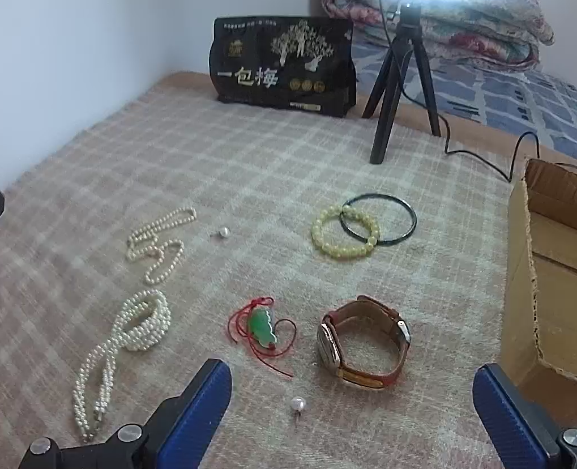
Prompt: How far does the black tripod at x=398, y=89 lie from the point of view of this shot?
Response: It's about 15.0 in away.

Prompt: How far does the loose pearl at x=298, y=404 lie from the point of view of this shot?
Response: It's about 7.5 in away.

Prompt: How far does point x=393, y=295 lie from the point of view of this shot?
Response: It's about 9.8 in away.

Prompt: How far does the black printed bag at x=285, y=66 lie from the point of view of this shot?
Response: It's about 19.2 in away.

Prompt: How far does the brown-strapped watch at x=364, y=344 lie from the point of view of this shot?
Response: It's about 8.7 in away.

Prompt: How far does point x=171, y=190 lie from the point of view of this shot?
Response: It's about 14.5 in away.

